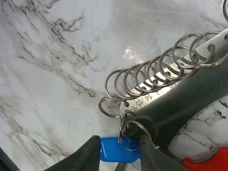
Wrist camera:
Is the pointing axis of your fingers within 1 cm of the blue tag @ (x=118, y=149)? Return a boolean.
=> False
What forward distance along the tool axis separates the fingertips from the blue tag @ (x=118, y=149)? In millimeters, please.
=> 6 mm.
